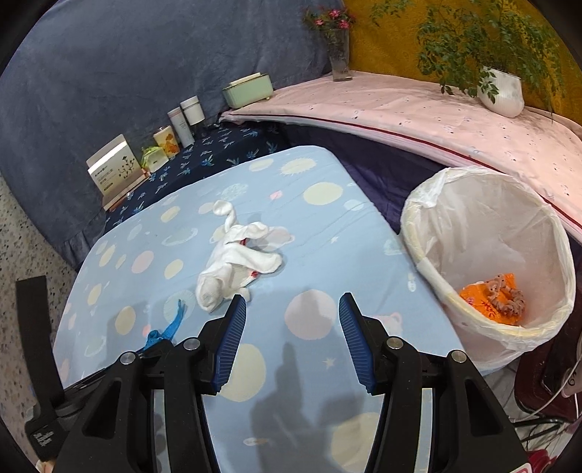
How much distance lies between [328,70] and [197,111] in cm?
75.2

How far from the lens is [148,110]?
0.713 m

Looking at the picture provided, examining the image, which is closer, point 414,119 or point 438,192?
point 438,192

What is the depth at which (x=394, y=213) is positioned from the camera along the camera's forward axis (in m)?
0.665

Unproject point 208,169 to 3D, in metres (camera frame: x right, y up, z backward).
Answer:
(-0.260, 0.213, -0.664)

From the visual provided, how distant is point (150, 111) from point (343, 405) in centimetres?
108.7

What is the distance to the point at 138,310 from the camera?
24.1 centimetres

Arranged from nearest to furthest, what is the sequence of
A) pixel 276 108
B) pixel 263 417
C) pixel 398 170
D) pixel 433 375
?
pixel 433 375 < pixel 263 417 < pixel 398 170 < pixel 276 108

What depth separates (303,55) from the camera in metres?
0.899

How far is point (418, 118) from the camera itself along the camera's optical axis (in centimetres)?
35.3

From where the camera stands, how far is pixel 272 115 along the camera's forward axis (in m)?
0.615

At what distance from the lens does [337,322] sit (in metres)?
0.177

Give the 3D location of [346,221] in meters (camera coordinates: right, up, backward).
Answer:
(0.064, 0.017, -0.254)

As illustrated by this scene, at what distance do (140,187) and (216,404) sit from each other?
0.801 m

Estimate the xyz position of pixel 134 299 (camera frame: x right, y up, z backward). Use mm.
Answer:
(-221, -87, -257)

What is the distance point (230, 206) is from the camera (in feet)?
0.805

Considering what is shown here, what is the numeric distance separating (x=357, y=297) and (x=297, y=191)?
18.7 cm

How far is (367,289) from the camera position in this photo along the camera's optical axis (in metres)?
0.190

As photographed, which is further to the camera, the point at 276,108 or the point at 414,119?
the point at 276,108

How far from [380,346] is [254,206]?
279mm

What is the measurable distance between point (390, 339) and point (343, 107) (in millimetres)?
511

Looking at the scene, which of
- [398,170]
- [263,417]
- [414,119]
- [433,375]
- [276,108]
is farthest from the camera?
[276,108]

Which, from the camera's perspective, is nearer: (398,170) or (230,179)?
(230,179)
